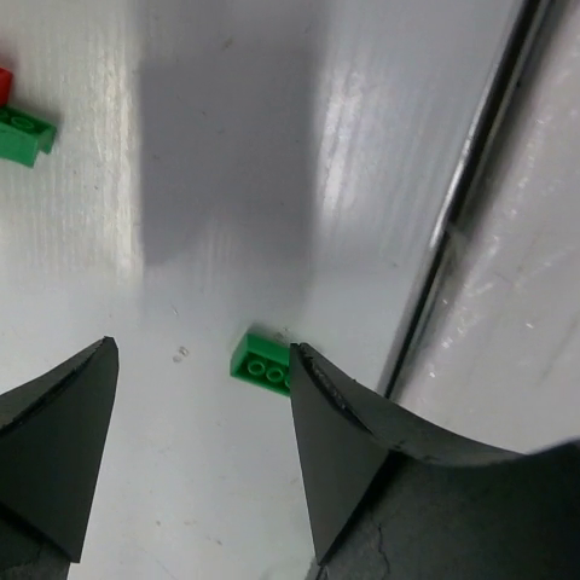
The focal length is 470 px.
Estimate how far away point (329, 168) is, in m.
0.151
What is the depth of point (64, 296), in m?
0.182
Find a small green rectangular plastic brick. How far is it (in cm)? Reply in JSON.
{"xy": [261, 359], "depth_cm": 18.2}
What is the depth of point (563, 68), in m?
0.129
